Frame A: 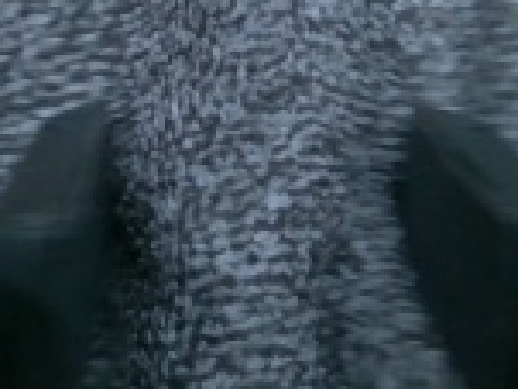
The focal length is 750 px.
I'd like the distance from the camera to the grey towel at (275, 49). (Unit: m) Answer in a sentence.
It's 0.099 m away.
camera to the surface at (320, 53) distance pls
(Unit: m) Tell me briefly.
0.100 m or so.
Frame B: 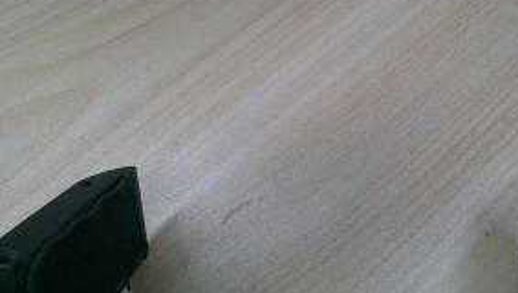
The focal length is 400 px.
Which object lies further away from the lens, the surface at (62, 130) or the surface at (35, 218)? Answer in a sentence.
The more distant is the surface at (62, 130).
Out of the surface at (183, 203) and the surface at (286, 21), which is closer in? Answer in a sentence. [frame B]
The surface at (183, 203) is nearer.
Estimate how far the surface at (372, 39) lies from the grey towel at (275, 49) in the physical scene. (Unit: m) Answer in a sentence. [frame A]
They're about 0.013 m apart.
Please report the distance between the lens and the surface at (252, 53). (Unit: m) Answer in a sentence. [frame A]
The depth is 0.099 m.
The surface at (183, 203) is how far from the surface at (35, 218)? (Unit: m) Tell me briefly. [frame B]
About 0.040 m.
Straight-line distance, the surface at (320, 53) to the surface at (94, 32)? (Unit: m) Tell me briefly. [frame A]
~0.030 m
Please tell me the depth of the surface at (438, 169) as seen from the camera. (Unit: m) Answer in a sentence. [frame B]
The camera is 0.103 m from the surface at (438, 169).
